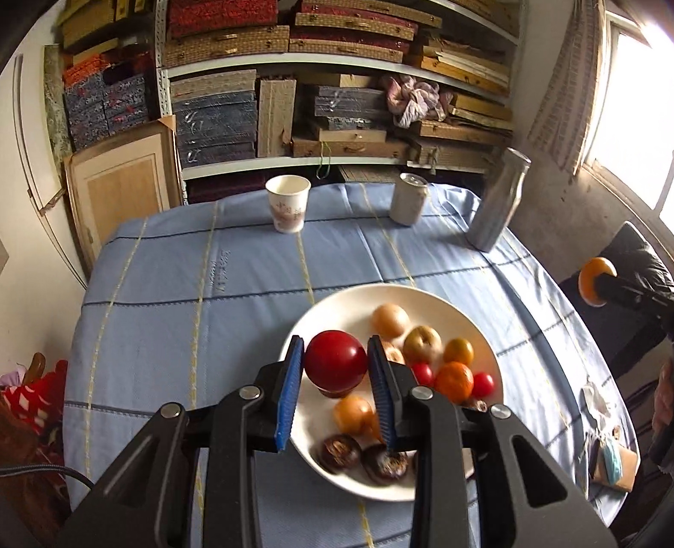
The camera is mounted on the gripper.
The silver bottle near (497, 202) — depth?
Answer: 0.408 metres
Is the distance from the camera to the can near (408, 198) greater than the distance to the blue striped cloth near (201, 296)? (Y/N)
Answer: Y
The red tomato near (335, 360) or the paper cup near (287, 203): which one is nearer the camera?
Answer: The red tomato
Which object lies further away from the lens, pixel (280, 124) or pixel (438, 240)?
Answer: Pixel (280, 124)
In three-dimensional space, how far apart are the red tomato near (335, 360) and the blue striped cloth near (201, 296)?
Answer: 0.295 metres
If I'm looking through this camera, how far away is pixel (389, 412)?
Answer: 0.074 metres
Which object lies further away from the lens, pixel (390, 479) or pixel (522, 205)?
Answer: Pixel (522, 205)
